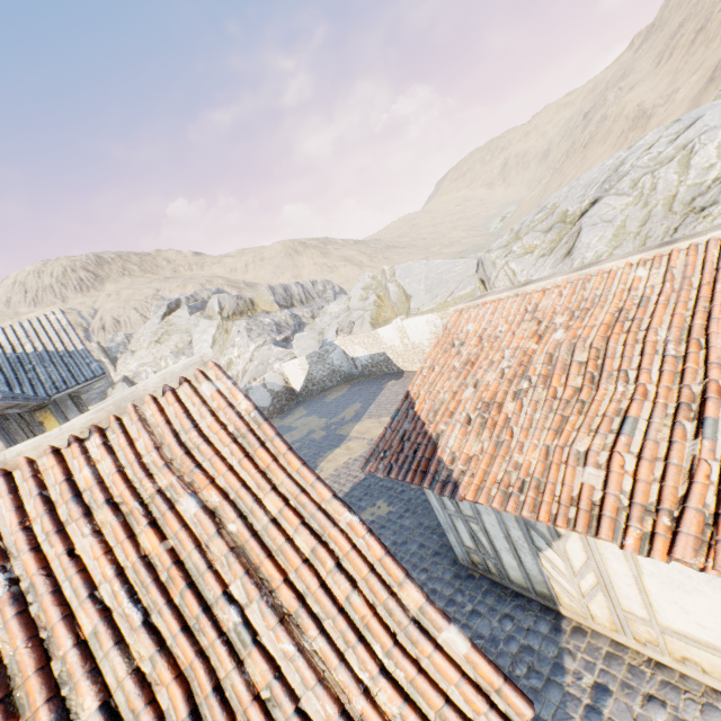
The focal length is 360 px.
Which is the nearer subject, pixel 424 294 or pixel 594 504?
pixel 594 504

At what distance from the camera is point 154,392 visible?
13.0 feet

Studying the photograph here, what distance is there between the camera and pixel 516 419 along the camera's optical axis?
4770mm

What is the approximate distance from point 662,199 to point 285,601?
620 inches

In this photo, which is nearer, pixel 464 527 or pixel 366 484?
pixel 464 527

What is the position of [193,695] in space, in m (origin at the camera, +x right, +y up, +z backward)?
(-1.09, -2.19, -2.35)

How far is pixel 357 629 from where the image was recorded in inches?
105

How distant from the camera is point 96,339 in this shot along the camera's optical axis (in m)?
76.1

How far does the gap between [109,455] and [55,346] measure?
11784mm

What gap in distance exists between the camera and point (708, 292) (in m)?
4.16

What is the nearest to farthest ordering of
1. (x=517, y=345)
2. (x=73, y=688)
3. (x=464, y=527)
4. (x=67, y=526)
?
(x=73, y=688)
(x=67, y=526)
(x=517, y=345)
(x=464, y=527)

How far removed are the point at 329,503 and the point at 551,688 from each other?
4580mm

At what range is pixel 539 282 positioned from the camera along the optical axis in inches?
259

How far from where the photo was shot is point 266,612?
2.65 m

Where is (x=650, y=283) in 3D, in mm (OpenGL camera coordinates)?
(3866, 1029, -4805)

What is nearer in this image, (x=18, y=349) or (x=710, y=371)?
(x=710, y=371)

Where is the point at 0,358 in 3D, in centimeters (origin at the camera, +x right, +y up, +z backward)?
(-1148, 5, -1150)

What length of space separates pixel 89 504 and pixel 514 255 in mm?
16614

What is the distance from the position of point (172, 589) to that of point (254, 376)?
33.0 meters

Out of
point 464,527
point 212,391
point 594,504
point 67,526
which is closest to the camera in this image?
point 67,526

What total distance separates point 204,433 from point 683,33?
99.6 metres

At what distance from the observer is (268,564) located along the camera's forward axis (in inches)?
113

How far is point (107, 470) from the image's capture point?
3.34 metres
